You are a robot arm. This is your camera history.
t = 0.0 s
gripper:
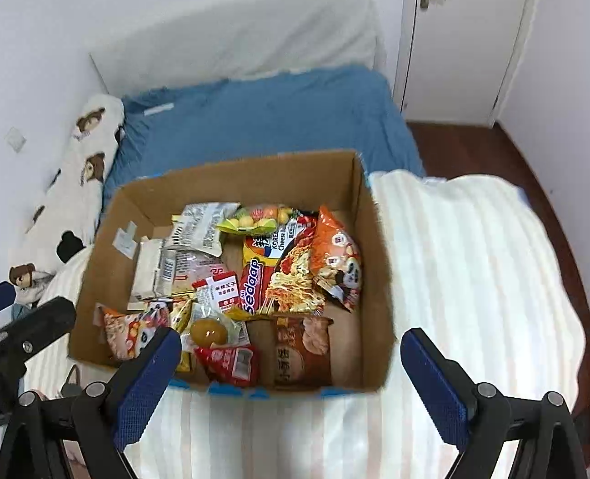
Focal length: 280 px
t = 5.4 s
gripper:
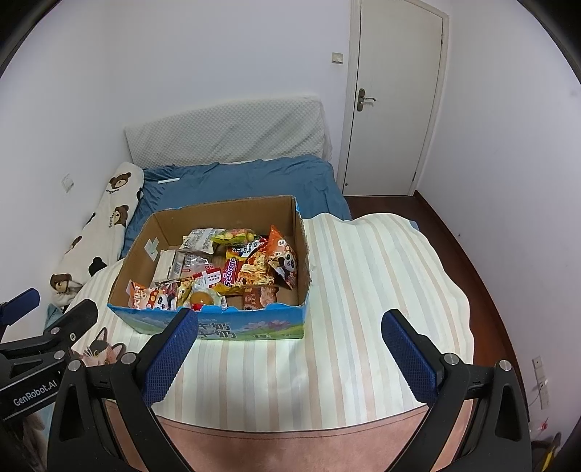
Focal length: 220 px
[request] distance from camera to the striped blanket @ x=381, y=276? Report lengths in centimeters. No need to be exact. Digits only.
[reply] 45
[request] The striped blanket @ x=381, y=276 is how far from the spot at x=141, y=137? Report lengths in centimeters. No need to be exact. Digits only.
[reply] 189
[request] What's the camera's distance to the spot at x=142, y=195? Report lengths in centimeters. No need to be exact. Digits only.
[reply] 120
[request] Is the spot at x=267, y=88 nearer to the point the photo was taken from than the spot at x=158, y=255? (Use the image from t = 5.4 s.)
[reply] No.
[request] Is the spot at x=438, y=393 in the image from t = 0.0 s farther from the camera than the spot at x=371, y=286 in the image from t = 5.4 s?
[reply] No.
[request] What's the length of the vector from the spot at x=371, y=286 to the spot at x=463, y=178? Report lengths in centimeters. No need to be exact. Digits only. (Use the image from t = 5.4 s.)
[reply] 171
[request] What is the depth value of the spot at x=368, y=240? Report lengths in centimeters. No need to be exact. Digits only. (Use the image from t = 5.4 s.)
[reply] 52
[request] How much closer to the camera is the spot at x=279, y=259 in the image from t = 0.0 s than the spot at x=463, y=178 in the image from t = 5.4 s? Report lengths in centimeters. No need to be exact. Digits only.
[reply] 106
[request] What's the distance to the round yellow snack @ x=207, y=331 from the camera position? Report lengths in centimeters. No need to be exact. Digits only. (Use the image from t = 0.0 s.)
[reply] 32
